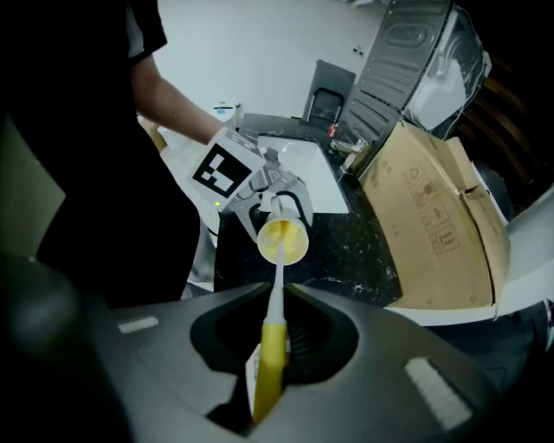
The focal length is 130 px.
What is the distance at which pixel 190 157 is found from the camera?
1.534 meters

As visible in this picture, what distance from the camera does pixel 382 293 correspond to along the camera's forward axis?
0.870 feet

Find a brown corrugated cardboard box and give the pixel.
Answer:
(433,234)

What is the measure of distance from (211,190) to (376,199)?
1.633 feet

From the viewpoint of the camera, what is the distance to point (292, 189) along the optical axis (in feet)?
0.634

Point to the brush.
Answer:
[270, 364]

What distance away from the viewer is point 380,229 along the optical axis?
370 millimetres

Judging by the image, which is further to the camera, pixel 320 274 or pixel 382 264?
pixel 382 264

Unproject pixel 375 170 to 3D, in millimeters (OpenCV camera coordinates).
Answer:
(349, -177, 394)

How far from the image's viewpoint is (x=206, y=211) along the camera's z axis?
1187 mm

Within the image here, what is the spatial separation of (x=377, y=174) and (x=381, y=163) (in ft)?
0.127

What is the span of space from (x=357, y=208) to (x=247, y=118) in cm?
70.9

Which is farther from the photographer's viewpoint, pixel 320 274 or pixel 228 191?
pixel 320 274

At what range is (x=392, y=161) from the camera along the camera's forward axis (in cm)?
30.8

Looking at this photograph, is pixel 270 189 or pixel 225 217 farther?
pixel 225 217

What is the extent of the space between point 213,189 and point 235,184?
2.7cm

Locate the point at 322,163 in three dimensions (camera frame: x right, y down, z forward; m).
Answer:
(0.180, -0.236, 0.504)

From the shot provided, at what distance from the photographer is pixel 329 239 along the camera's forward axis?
12.63 inches

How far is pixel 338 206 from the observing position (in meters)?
0.389
